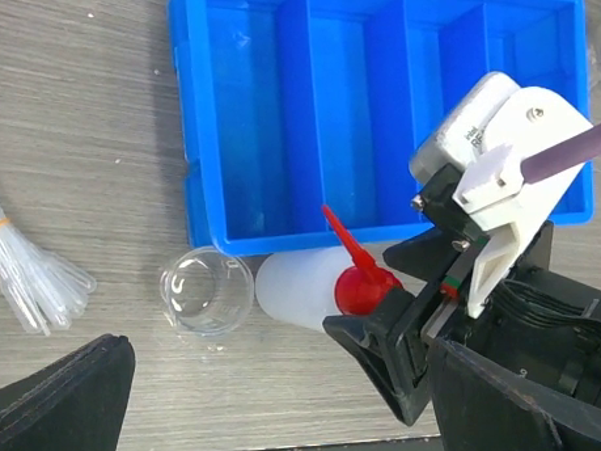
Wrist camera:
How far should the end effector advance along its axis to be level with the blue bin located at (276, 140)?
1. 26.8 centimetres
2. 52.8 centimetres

1.

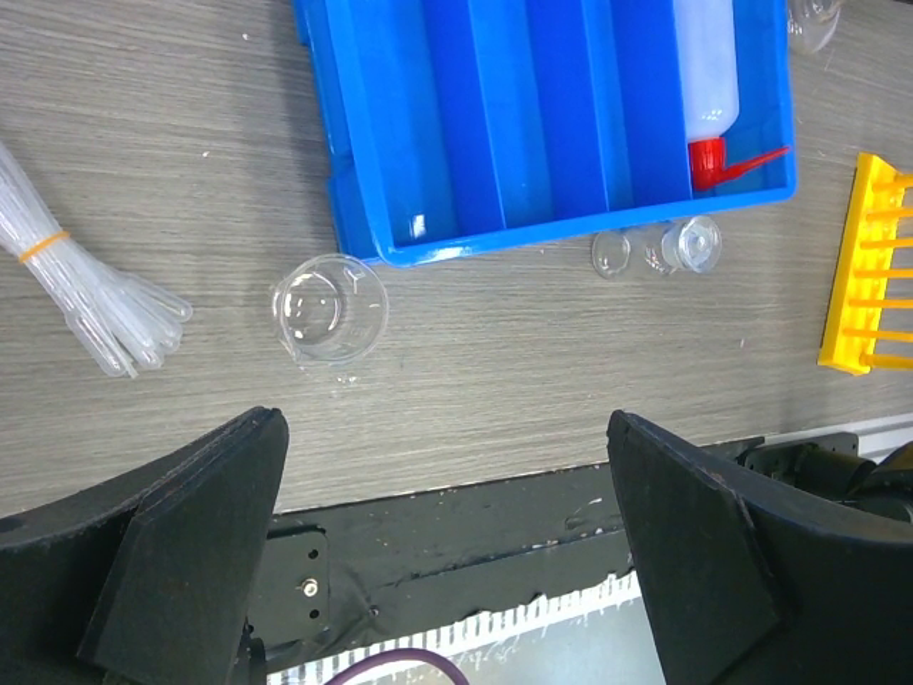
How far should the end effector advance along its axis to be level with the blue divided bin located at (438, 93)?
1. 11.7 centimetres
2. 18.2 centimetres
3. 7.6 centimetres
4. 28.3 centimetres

4.

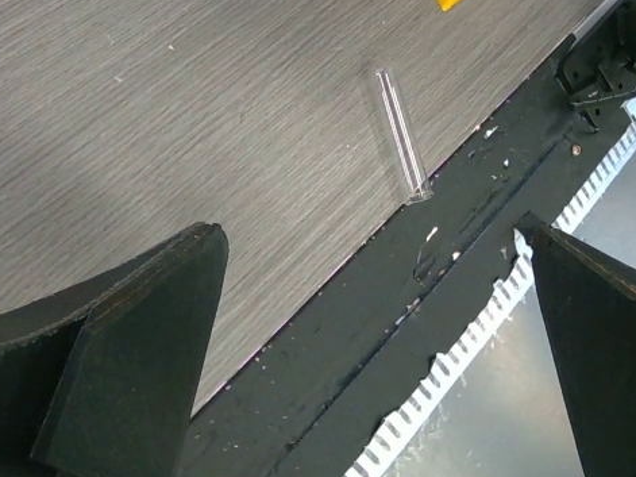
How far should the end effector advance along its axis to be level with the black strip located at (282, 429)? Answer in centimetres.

0.5 centimetres.

